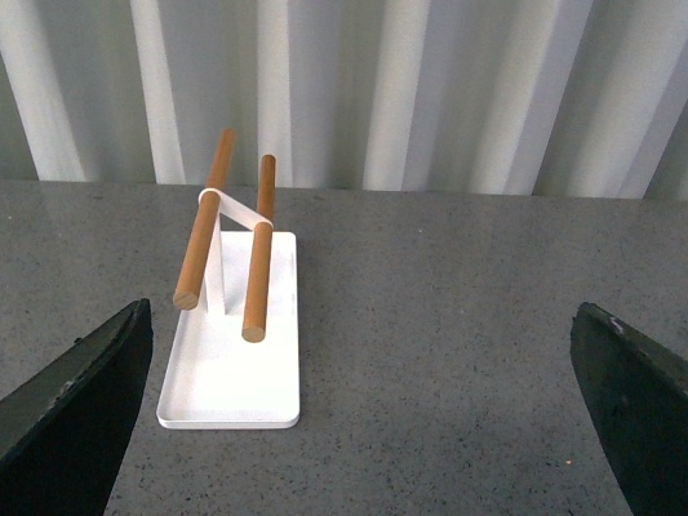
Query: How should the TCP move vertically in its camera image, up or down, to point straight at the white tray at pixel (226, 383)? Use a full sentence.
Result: Seen from the hand camera, aiming at the white tray at pixel (226, 383) calls for a shift down.
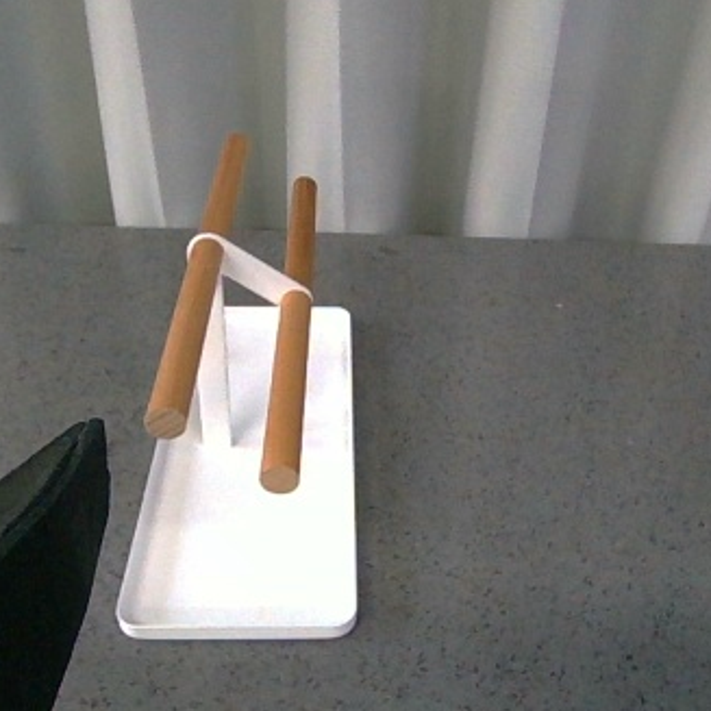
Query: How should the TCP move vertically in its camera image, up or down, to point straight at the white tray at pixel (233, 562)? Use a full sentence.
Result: Seen from the hand camera, aiming at the white tray at pixel (233, 562) calls for a shift down.
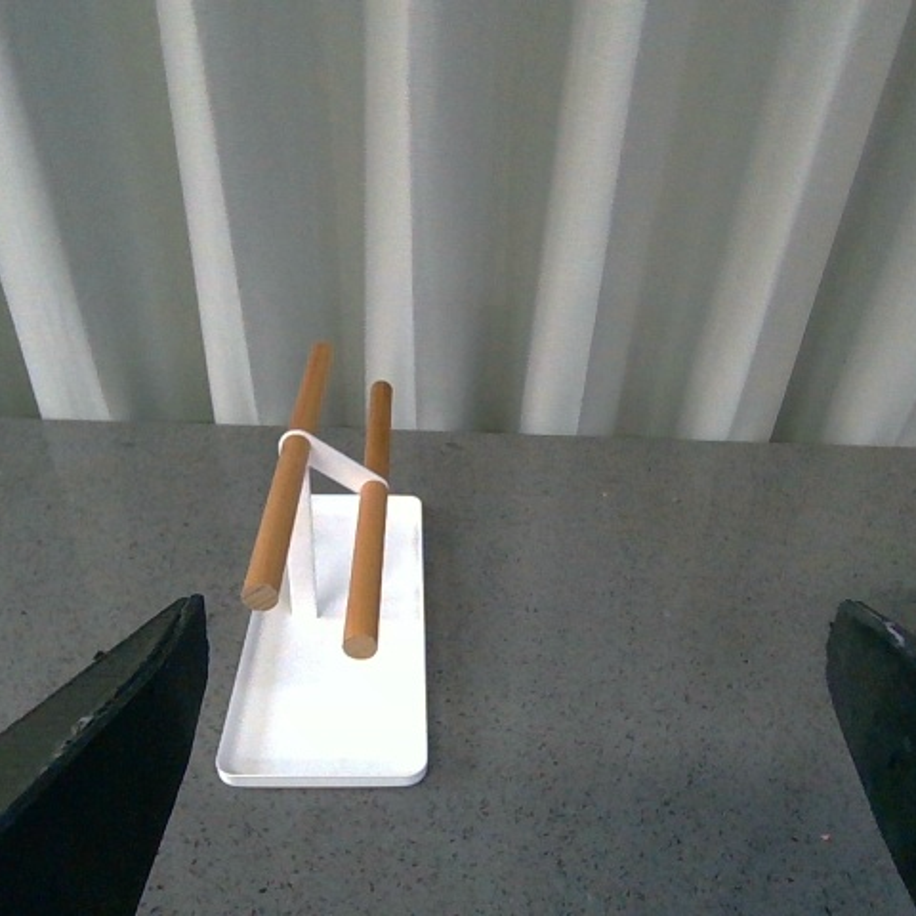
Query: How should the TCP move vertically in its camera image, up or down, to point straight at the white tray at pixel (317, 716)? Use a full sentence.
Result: Seen from the hand camera, aiming at the white tray at pixel (317, 716) calls for a shift down.
